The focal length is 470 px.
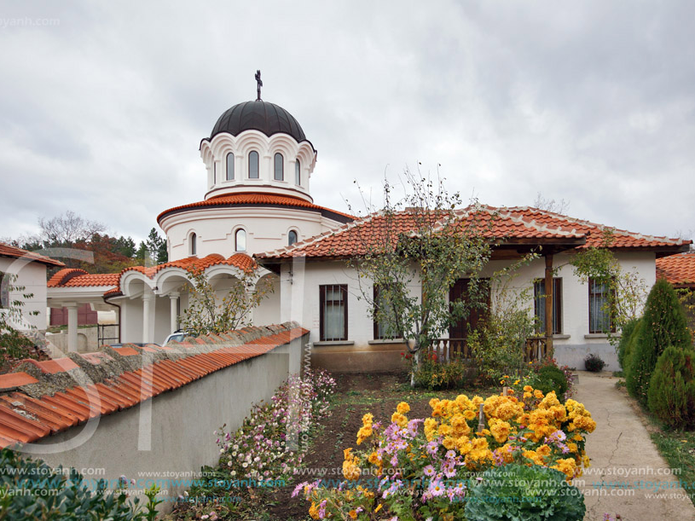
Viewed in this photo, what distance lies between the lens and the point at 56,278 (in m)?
22.8

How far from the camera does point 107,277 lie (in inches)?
898

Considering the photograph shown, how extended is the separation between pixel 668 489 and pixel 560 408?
7.55 ft

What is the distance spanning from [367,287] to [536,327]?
4.44 metres

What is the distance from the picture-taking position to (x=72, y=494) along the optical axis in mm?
1684

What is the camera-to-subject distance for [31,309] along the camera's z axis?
730 inches

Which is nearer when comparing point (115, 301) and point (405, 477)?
point (405, 477)

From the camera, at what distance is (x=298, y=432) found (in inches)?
256

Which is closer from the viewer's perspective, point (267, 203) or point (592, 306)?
point (592, 306)

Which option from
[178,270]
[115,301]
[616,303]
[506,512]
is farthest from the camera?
[115,301]

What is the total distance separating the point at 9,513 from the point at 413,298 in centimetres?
916

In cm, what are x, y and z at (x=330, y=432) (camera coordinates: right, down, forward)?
(-25, 248, 676)

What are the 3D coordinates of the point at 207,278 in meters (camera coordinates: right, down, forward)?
(-5.26, 0.67, 17.47)

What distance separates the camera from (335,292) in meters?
13.3

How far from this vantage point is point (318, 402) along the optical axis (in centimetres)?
867

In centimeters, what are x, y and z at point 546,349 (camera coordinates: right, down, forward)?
(465, 208, 1112)

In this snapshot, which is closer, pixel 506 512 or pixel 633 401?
pixel 506 512

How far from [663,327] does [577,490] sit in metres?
5.79

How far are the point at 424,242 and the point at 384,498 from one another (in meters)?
7.33

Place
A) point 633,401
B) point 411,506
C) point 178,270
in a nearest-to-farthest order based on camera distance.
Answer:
1. point 411,506
2. point 633,401
3. point 178,270

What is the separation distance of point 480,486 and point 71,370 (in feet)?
8.75

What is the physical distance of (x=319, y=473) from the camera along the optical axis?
5.03 m

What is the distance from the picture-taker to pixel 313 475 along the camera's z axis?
5039 millimetres
